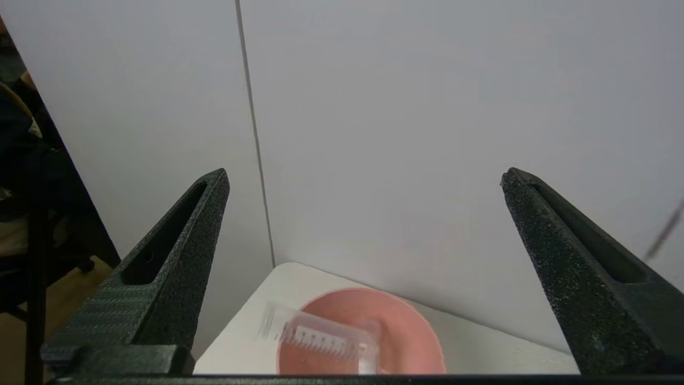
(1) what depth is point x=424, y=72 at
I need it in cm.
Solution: The depth is 29.6cm.
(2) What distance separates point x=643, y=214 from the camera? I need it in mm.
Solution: 283mm from the camera.
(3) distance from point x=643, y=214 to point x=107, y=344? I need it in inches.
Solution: Roughly 14.5in.
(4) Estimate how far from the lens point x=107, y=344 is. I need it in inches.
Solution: 2.4in or so.
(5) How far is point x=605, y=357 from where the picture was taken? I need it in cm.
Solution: Its depth is about 7.1cm.
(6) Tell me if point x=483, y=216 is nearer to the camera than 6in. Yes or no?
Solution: no
